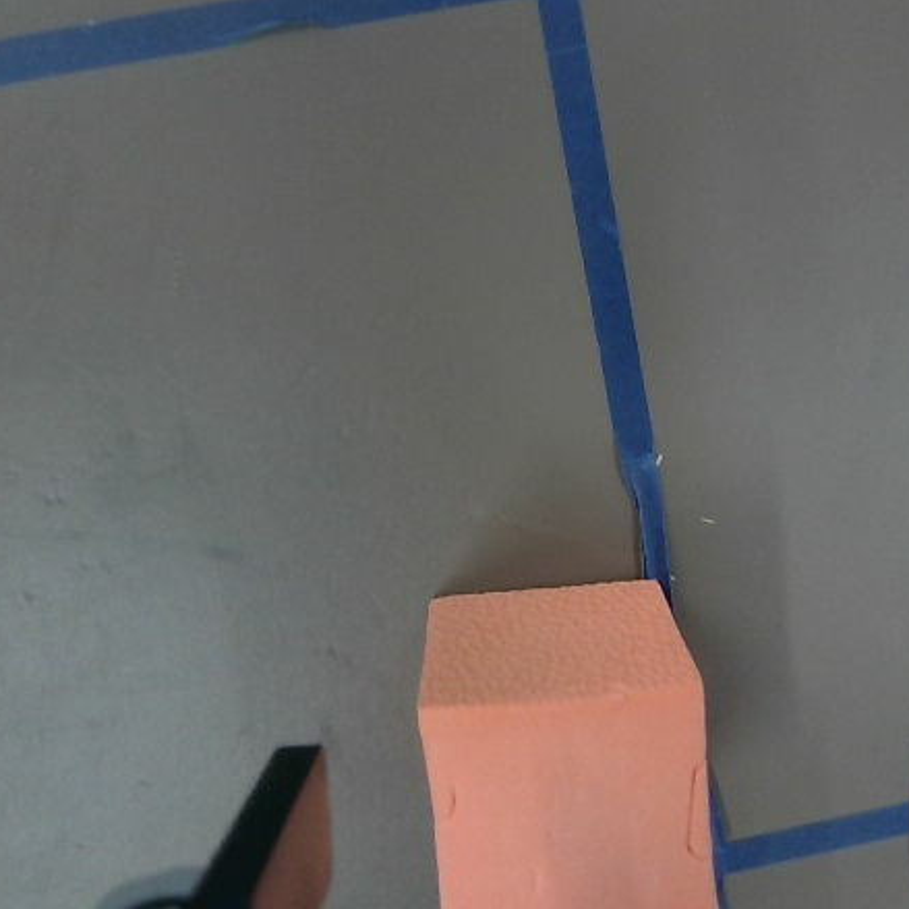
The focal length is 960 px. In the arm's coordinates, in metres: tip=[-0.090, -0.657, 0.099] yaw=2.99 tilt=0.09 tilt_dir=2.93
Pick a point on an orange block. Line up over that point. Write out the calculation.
Orange block: at (560, 692)
Spot straight below the gripper: (585, 672)
Offset right in the picture: about -0.006 m
Offset up in the picture: about -0.003 m
Picture right, in the arm's axes = (cos(yaw), sin(yaw)) = (cos(2.99), sin(2.99)) = (-0.989, 0.151)
Picture up, in the arm's axes = (-sin(yaw), cos(yaw)) = (-0.151, -0.989)
Move = offset right * picture right + offset up * picture up = -0.006 * (-0.989, 0.151) + (-0.003) * (-0.151, -0.989) = (0.006, 0.002) m
Goal = tip + move = (-0.090, -0.657) + (0.006, 0.002) = (-0.084, -0.655) m
Length of the move = sqrt(0.006^2 + 0.002^2) = 0.006 m
Already lined up (within 0.02 m)? 0.006 < 0.02, so yes
